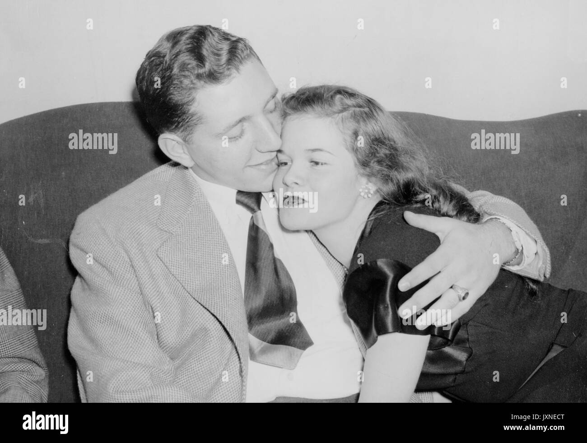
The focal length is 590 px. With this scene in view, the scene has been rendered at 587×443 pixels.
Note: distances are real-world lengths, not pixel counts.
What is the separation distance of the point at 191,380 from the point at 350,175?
1.88 feet

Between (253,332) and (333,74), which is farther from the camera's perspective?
(333,74)

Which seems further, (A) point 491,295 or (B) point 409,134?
(B) point 409,134

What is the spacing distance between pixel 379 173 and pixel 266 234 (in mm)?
325

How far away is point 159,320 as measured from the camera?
130cm

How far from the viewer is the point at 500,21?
1745 millimetres

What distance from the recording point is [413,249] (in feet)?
3.96

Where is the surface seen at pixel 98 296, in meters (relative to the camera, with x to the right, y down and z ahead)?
(-0.42, 0.16, 1.28)

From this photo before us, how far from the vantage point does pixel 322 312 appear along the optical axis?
4.78 feet

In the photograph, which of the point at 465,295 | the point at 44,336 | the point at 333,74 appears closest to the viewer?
the point at 465,295

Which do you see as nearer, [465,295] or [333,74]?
[465,295]

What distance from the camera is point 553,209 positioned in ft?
5.37

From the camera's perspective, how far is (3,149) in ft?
4.91

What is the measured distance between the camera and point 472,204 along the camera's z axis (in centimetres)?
145

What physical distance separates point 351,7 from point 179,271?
3.01ft

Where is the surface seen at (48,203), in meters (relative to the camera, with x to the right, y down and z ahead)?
(-0.61, -0.04, 1.48)

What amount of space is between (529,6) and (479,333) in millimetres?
1016

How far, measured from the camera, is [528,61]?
5.90ft

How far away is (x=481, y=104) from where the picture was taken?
183 cm

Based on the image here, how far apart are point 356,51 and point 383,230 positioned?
72 cm

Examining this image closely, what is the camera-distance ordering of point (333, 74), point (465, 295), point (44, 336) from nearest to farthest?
point (465, 295) < point (44, 336) < point (333, 74)

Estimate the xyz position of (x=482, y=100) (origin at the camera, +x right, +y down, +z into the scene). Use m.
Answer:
(0.58, -0.37, 1.83)
